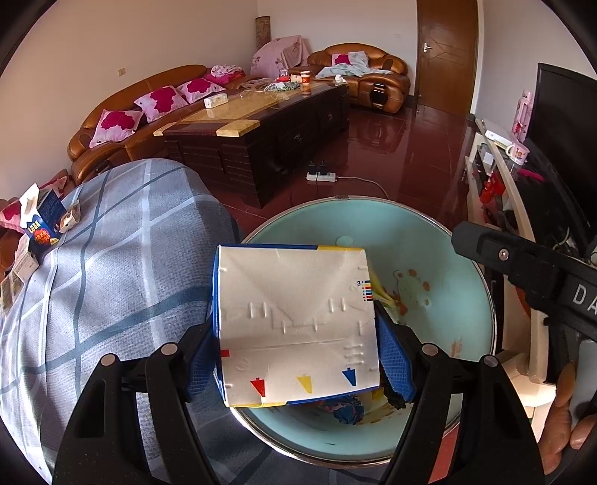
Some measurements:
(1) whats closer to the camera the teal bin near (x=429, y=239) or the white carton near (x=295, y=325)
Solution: the white carton
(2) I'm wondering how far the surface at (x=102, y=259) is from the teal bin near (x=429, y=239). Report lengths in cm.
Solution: about 33.0 cm
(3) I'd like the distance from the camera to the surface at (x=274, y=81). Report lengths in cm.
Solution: about 146.4 cm
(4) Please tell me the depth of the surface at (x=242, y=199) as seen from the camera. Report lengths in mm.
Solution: about 1181 mm
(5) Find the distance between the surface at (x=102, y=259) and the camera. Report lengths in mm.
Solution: about 174 mm
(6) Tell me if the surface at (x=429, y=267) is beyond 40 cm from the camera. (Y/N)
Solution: N
